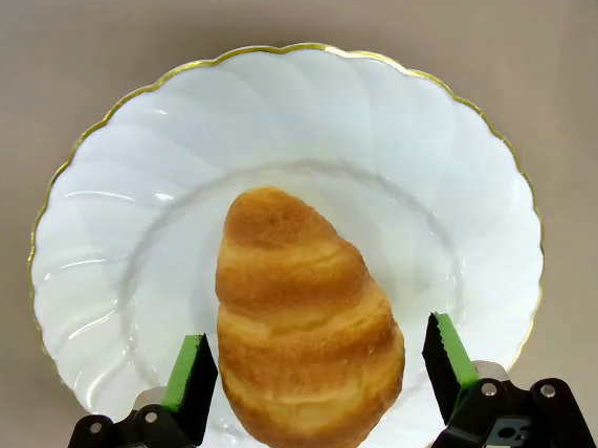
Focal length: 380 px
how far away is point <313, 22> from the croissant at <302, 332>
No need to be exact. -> approximately 10 cm
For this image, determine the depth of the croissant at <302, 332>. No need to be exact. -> approximately 11 cm
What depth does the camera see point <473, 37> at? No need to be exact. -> approximately 12 cm
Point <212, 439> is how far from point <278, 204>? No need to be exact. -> approximately 14 cm
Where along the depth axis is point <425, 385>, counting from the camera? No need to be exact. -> approximately 17 cm
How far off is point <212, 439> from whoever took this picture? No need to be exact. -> approximately 17 cm
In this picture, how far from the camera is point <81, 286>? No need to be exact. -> approximately 13 cm
